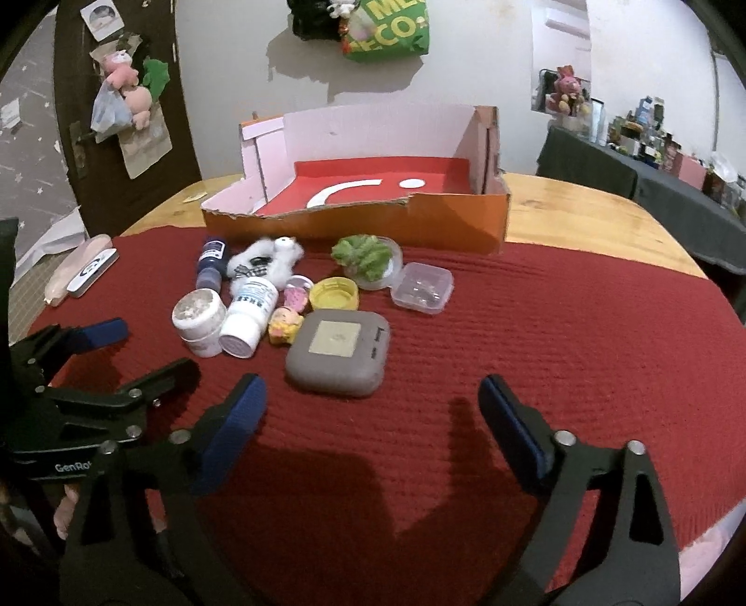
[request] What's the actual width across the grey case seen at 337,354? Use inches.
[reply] approx. 1.8 in
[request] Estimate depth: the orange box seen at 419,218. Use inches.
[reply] approx. 7.8 in
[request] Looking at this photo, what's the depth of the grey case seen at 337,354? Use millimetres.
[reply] approx. 133 mm
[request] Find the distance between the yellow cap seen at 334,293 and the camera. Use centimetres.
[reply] approx. 18.1 cm
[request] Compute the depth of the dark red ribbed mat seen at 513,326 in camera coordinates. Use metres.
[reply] approx. 0.155 m
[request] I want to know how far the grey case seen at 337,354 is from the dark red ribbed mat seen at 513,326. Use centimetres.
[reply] approx. 10.3 cm
